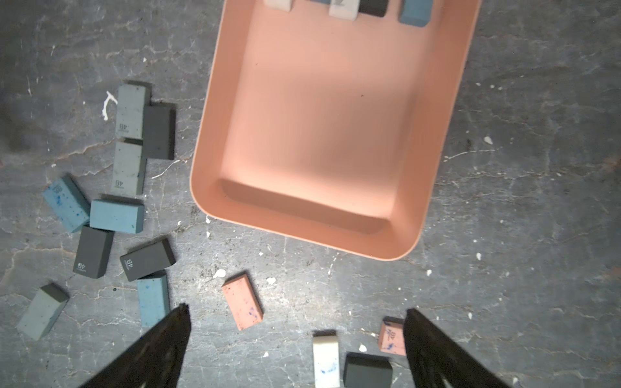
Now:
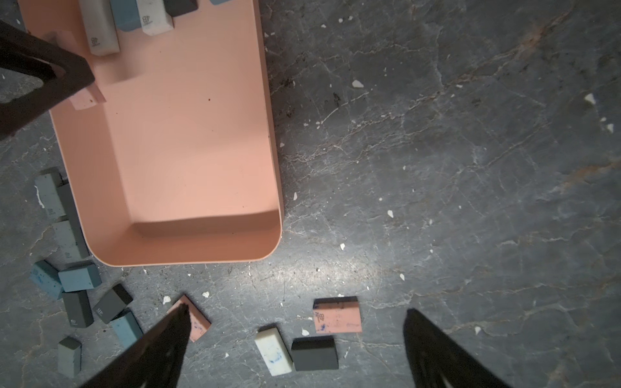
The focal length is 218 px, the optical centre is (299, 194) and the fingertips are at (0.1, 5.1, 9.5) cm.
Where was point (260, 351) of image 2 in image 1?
[315, 357]
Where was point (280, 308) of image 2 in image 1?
[347, 316]
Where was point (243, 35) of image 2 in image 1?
[414, 59]
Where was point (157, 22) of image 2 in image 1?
[347, 7]
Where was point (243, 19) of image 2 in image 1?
[419, 48]
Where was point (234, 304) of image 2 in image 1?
[299, 299]
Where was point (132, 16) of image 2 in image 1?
out of view
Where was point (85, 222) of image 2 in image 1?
[198, 157]
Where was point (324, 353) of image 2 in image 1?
[380, 374]
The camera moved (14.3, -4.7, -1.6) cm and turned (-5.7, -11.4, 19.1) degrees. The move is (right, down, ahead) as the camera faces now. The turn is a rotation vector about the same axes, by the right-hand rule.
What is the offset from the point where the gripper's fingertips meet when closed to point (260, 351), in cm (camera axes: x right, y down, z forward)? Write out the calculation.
Same point in image 1: (315, 357)
Lens distortion: small
With the camera's turn undone = (315, 357) rotated by (5.7, 11.4, -19.1) degrees = (406, 313)
Disparity in x = 406 - 260 = 146 px
Pixels from centre = 406 - 299 = 107 px
Depth = (focal length · move right - pixels from centre · move ahead) / disparity = (218 · 14.3 - 107 · (-1.6)) / 146 = (3117.4 - (-171.2)) / 146 = 3288.6 / 146 = 22.5 cm
Right of the camera ≈ -4.0 cm
Down from the camera ≈ 15.1 cm
From the fingertips = (right, down, depth) - fingertips = (-4.0, 15.1, 22.5) - (0.1, 5.1, 9.5) = (-4.1, 10.0, 13.0) cm
Between the fingers? no
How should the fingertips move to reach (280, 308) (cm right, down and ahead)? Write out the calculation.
Same point in image 1: (347, 316)
Lens distortion: small
With the camera's turn undone = (347, 316) rotated by (5.7, 11.4, -19.1) degrees = (427, 268)
Disparity in x = 427 - 280 = 147 px
Pixels from centre = 427 - 299 = 128 px
Depth = (focal length · move right - pixels from centre · move ahead) / disparity = (218 · 14.3 - 128 · (-1.6)) / 147 = (3117.4 - (-204.8)) / 147 = 3322.2 / 147 = 22.6 cm
Right of the camera ≈ -2.0 cm
Down from the camera ≈ 11.0 cm
From the fingertips = (right, down, depth) - fingertips = (-2.0, 11.0, 22.6) - (0.1, 5.1, 9.5) = (-2.1, 5.9, 13.1) cm
Between the fingers? no
